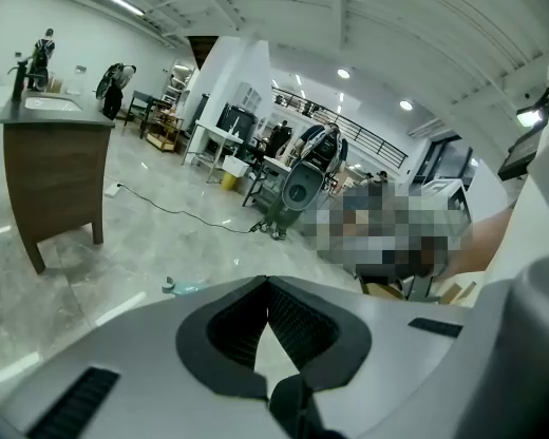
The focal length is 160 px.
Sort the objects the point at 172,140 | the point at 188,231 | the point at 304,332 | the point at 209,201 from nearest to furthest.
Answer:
the point at 304,332 < the point at 188,231 < the point at 209,201 < the point at 172,140

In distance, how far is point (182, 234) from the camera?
47.27 inches

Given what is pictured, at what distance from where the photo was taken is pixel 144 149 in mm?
2012

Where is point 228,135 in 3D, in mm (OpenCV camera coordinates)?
(-683, -1249, 2120)

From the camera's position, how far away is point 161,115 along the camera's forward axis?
2329 mm

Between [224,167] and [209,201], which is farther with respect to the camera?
[224,167]

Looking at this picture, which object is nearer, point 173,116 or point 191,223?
point 191,223

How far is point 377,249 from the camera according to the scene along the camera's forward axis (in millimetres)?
163

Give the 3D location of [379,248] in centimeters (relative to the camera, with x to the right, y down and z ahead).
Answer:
(11.6, 3.4, 16.2)

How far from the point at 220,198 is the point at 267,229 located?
77.4 cm

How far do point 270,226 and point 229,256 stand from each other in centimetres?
78.5

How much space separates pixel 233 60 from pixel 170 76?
11.476 feet

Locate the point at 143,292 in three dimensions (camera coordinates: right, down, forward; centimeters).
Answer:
(-69.6, 42.2, 68.4)

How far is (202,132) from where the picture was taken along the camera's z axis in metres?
2.366

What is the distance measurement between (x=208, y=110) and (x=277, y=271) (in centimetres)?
278.7

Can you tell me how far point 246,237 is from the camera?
1.686 meters

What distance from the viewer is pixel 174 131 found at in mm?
2476

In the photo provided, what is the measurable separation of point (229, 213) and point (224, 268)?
87.3cm

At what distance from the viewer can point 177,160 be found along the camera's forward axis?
238.3 centimetres

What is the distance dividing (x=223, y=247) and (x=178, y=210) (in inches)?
23.04

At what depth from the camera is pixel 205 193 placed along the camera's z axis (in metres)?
1.988

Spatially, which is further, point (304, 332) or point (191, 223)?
point (191, 223)

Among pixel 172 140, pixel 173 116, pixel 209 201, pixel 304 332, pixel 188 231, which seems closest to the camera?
pixel 304 332
